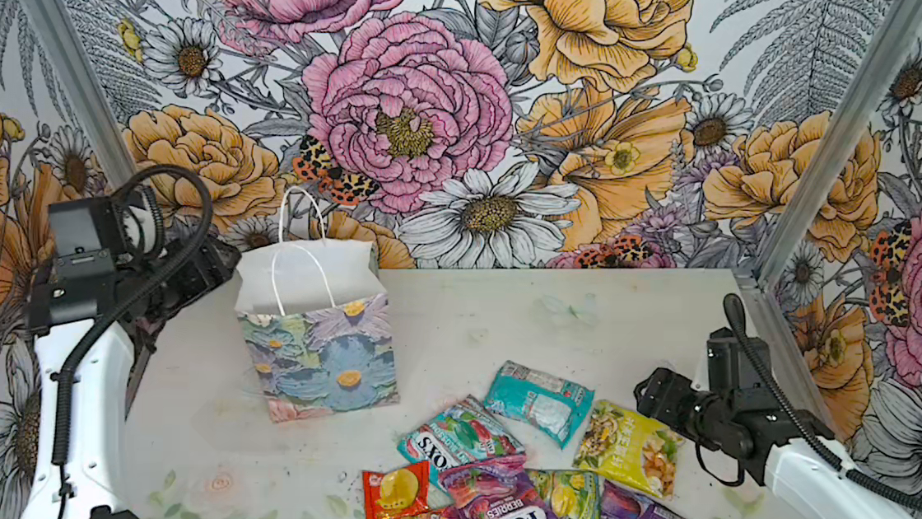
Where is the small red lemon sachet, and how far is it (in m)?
(397, 494), 0.932 m
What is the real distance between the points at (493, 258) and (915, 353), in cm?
70.7
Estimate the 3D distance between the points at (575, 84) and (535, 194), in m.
0.212
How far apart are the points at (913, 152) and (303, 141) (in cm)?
92.6
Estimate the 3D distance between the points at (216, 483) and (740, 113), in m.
1.017
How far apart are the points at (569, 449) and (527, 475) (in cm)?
10.0
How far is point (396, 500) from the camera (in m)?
0.922
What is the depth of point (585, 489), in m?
0.910
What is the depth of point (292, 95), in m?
0.990
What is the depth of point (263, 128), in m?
1.034
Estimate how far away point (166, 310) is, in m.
0.677
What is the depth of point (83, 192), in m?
0.987
